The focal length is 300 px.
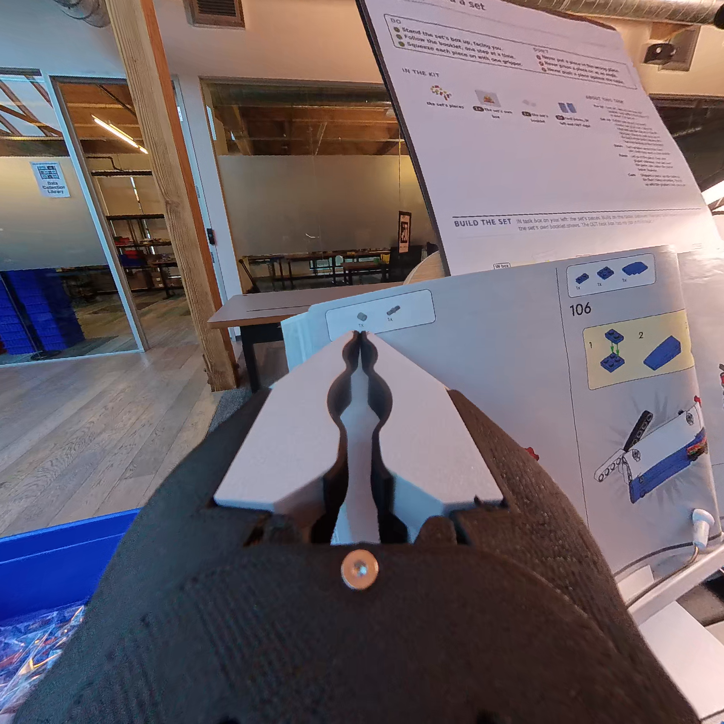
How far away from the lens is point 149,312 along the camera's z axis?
15.737ft

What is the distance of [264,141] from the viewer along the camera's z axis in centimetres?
303.7

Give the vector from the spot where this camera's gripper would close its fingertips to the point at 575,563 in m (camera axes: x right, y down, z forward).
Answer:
(0.039, 0.051, -0.098)

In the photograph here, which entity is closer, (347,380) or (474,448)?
(474,448)

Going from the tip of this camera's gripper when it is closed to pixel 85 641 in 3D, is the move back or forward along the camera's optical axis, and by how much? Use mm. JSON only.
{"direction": "back", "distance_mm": 107}

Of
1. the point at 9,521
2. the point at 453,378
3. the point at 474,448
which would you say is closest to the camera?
the point at 474,448

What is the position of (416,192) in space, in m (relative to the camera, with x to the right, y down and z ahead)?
(0.596, -1.846, 3.301)

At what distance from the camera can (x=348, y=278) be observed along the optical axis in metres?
3.550

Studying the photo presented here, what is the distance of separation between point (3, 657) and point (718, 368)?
0.649m

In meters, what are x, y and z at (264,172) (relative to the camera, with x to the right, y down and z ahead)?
(-0.981, -1.904, 3.047)

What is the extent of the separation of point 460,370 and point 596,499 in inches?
4.45

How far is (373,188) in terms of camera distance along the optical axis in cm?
324.3

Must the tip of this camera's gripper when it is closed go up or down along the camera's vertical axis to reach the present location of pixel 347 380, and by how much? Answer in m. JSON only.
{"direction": "down", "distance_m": 0.021}

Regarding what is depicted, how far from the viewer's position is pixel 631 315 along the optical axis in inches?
6.79

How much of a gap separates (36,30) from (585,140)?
13.079 feet

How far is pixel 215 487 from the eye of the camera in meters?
0.067

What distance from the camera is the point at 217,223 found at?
3075 mm

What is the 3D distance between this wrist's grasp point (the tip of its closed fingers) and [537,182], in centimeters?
17.6

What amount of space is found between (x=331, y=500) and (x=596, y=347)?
0.572 feet

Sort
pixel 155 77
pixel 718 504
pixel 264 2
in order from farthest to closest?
1. pixel 264 2
2. pixel 155 77
3. pixel 718 504

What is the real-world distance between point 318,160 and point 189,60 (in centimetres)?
124.3

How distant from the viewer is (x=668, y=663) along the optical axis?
268 millimetres

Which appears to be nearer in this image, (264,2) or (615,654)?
(615,654)

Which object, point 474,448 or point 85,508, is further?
point 85,508

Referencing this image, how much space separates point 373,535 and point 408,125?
0.791 ft

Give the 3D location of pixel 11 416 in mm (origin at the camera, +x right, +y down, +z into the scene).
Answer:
(-2455, 381, 2126)

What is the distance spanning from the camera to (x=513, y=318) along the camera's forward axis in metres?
0.160
